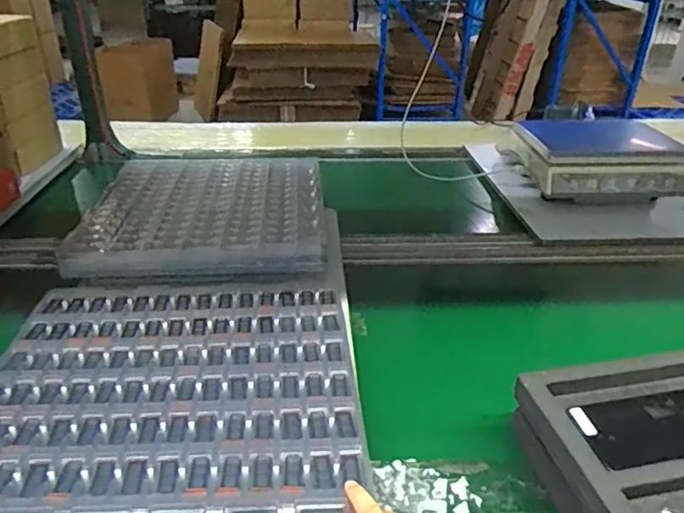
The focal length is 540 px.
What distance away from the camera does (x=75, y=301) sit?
2.386 feet

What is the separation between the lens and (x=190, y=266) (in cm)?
80.5

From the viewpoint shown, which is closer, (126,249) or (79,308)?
(79,308)

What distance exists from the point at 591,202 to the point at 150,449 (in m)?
0.948

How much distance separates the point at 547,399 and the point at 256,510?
0.935 feet

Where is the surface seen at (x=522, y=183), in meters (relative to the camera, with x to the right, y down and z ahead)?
(0.395, -0.161, 1.190)

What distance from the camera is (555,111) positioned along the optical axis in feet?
5.387

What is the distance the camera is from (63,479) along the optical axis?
1.543 feet

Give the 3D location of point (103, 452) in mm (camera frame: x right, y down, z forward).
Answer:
(-220, 181, 501)

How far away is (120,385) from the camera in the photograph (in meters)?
0.586

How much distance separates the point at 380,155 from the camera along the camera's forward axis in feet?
4.485

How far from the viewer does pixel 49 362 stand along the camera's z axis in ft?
2.022

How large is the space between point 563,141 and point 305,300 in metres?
1.003

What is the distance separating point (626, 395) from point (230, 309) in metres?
0.473

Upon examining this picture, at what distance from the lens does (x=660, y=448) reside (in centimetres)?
47.0

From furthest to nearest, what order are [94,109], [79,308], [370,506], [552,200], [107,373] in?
[94,109], [552,200], [79,308], [107,373], [370,506]

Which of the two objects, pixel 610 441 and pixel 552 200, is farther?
pixel 552 200

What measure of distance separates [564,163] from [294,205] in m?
0.529

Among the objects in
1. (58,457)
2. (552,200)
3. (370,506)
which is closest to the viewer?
(370,506)

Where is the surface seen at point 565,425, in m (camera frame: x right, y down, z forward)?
(0.200, 0.151, 0.484)

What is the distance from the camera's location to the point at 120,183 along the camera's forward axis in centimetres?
104.2

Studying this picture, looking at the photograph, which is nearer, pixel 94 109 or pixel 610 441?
pixel 610 441

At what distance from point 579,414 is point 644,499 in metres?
0.085
